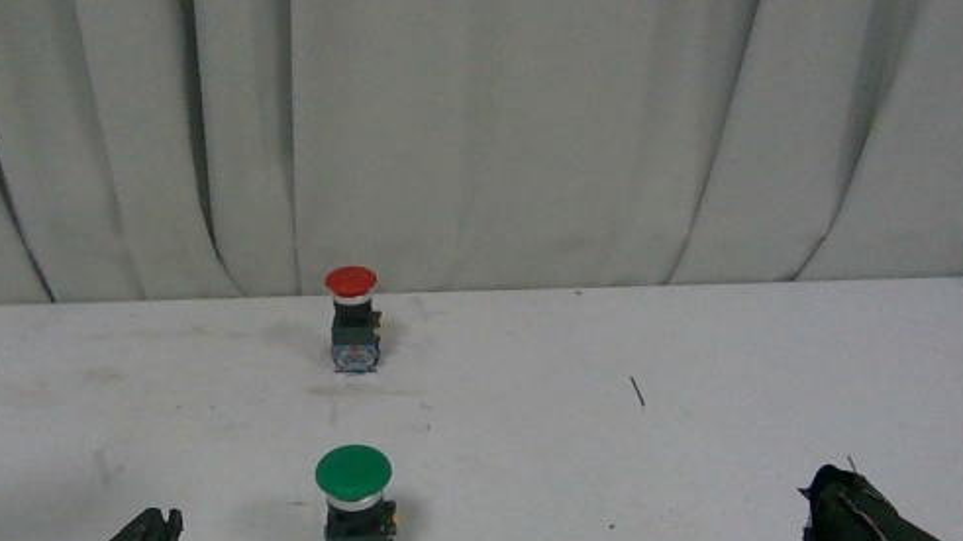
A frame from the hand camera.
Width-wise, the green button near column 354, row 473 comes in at 4 centimeters.
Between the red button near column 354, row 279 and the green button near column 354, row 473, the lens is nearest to the green button.
